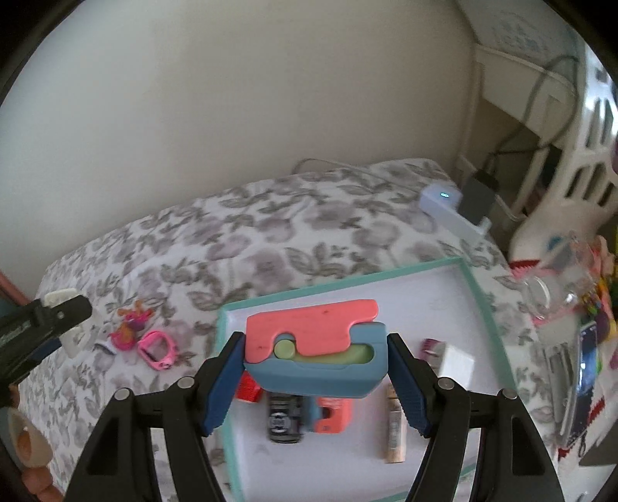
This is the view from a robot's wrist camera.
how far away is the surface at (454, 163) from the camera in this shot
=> 45.1 cm, roughly.
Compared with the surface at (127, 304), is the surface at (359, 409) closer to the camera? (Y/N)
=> Y
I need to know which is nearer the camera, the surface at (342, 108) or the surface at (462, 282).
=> Going with the surface at (462, 282).
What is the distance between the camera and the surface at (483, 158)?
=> Approximately 40.6 cm.
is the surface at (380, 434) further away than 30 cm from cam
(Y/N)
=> N
